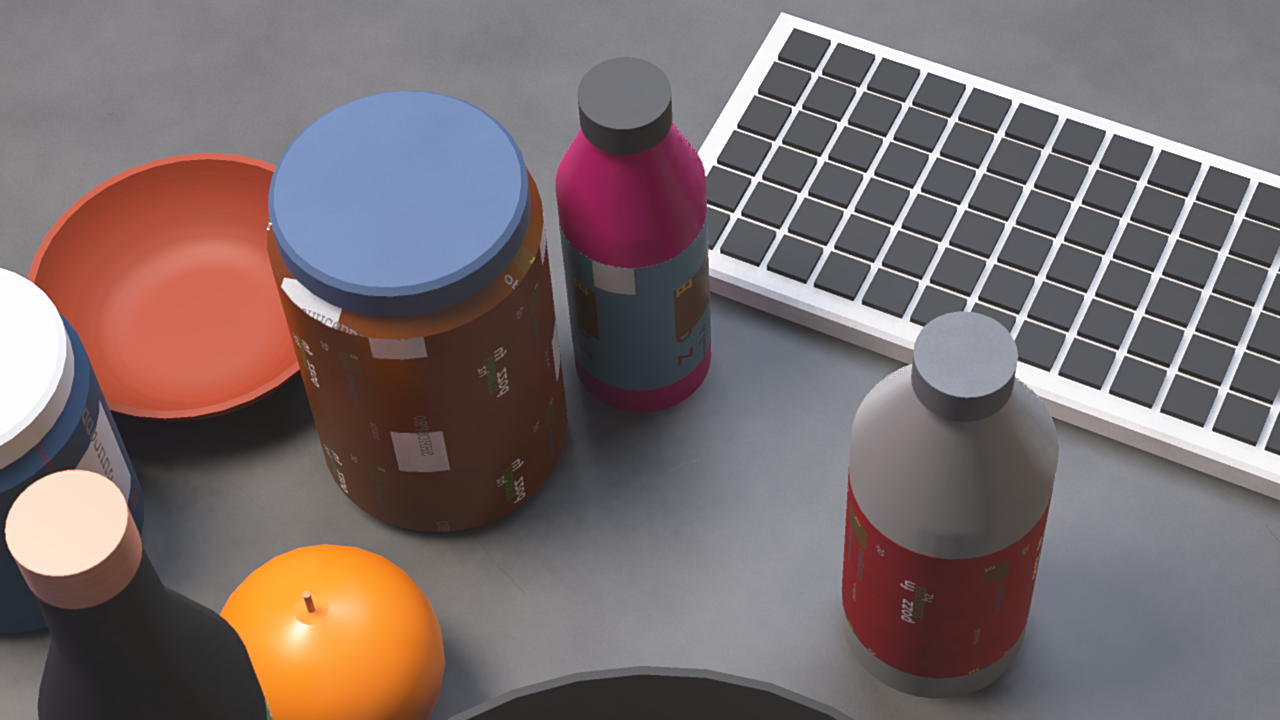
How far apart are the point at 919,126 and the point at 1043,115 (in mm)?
48

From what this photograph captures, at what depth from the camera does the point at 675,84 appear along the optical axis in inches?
38.27

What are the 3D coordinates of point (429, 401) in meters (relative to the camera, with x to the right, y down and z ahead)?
(-0.068, 0.013, 0.785)

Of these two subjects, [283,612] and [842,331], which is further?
[842,331]

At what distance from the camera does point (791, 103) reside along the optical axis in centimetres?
94.4

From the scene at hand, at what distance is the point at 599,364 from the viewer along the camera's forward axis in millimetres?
867

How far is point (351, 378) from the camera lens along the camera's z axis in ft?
2.561

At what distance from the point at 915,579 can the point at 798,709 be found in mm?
57

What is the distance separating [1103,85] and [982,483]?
296mm

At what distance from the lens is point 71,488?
0.604m

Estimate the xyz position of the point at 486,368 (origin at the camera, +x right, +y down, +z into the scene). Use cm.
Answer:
(-4.9, 0.3, 78.2)

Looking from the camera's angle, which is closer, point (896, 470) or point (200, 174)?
point (896, 470)

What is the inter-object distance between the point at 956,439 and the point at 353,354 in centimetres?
19.3

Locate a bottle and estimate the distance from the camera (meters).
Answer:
(946, 512), 0.722 meters

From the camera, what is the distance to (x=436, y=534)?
86.0cm

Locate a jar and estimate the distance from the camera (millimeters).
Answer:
[420, 308], 749 millimeters

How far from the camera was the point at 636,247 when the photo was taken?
0.802 m

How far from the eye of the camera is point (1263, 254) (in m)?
0.893

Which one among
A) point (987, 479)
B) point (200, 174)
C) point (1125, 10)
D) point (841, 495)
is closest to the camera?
point (987, 479)
